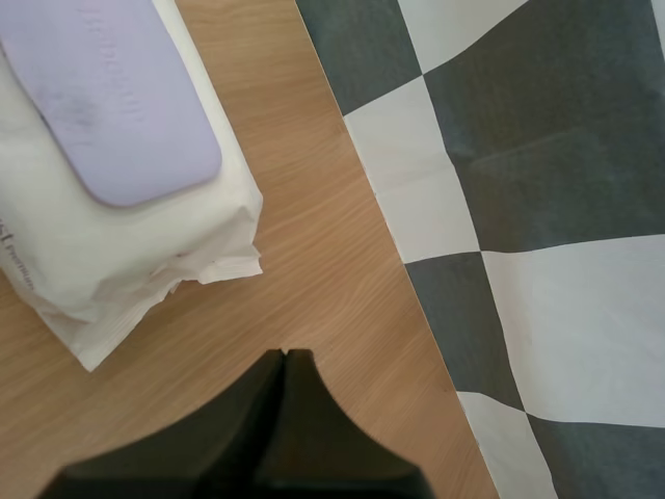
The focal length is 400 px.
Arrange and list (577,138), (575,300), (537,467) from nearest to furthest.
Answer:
(577,138) < (575,300) < (537,467)

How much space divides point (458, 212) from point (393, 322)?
0.395 ft

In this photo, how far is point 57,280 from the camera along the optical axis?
0.155 metres

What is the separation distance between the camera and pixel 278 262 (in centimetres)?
30.7

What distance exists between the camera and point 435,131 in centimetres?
33.5

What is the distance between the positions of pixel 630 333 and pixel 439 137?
0.201m

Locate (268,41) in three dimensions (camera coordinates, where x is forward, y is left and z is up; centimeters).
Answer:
(33.1, 5.5, 17.6)

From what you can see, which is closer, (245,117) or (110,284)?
(110,284)

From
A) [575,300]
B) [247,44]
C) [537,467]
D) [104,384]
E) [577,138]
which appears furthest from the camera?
[537,467]

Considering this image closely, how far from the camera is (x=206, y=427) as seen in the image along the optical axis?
0.222 feet

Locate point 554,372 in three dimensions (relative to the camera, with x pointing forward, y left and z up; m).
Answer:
(0.332, -0.182, -0.099)

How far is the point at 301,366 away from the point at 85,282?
0.352 ft

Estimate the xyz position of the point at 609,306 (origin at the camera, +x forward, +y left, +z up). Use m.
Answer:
(0.278, -0.191, -0.037)

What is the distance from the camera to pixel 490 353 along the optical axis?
0.380 meters

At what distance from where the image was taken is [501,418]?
1.329 ft

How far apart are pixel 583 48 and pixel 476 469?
0.420 m

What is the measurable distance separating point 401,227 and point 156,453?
35.6 cm

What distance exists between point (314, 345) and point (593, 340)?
0.691ft

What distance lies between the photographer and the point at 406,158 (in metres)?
0.361

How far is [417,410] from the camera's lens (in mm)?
392

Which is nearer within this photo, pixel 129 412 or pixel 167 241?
pixel 167 241

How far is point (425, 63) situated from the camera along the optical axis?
0.320 metres

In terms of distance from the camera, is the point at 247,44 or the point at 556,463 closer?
the point at 247,44
